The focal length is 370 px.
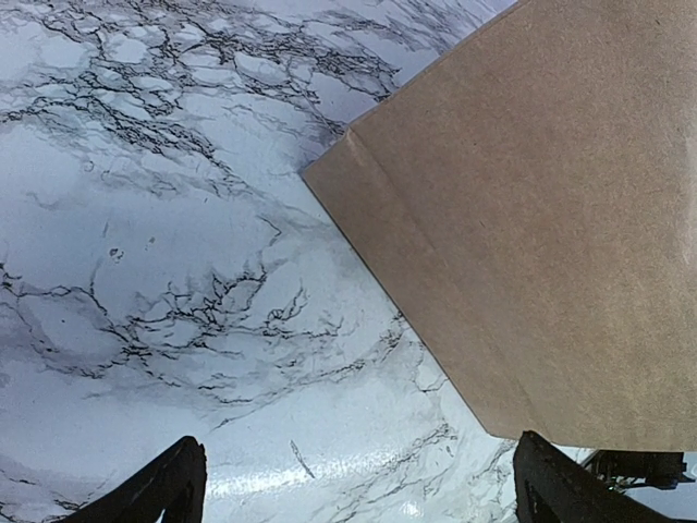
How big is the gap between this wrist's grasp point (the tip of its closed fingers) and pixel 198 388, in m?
0.112

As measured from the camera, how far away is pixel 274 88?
0.738 feet

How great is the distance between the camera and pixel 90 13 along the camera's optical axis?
6.16 inches

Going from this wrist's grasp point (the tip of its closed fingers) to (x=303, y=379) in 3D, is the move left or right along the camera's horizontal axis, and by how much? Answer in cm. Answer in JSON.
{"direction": "left", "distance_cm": 3.1}

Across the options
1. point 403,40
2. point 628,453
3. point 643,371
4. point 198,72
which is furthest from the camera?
point 628,453

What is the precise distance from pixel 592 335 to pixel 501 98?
0.399ft

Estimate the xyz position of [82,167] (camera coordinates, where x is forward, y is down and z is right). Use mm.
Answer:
(152, -53, -144)

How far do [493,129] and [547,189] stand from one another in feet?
0.104

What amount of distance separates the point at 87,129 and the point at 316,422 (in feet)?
0.696

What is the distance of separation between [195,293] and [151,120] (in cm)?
10.3

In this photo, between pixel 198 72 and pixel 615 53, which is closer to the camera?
pixel 615 53

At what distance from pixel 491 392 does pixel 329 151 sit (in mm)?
192

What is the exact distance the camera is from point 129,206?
0.165m

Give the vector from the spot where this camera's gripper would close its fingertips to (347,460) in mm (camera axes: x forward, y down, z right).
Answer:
(114, 65, -6)

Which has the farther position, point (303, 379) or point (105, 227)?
point (303, 379)

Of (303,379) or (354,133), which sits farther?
(303,379)

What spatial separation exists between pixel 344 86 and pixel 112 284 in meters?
0.212

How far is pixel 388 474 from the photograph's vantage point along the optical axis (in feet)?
0.722

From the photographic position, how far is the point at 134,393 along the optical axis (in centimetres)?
15.1

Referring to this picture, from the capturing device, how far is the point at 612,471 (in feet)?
1.397

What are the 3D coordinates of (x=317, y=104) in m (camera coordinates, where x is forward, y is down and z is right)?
(0.241, -0.116, -0.027)

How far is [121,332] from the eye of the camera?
15.3cm

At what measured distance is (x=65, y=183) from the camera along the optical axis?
146mm

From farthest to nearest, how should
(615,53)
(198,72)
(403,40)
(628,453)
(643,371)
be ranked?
(628,453) > (403,40) > (198,72) > (643,371) > (615,53)

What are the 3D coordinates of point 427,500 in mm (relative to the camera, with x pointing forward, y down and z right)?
(233, 173, 54)

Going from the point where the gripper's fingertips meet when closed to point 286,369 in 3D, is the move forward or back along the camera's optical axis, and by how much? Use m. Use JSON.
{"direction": "forward", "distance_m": 0.105}

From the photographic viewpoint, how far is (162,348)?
0.163m
